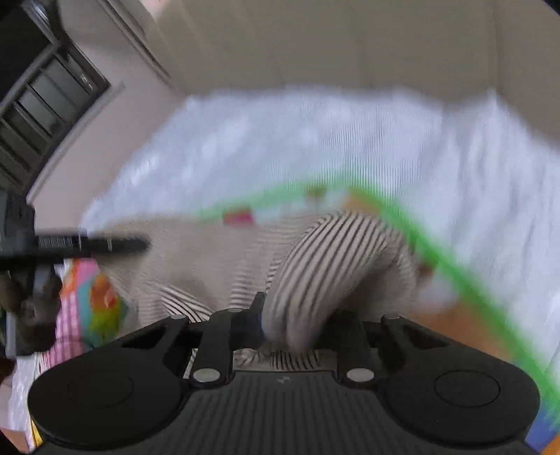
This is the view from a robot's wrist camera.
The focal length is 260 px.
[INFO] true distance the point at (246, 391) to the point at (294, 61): 0.455 m
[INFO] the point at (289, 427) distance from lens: 0.041 m
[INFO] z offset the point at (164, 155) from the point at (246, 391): 0.515 m
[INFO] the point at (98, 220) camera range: 0.598 m
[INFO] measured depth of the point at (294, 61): 0.369 m
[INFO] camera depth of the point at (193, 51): 0.514 m
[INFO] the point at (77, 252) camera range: 0.170 m
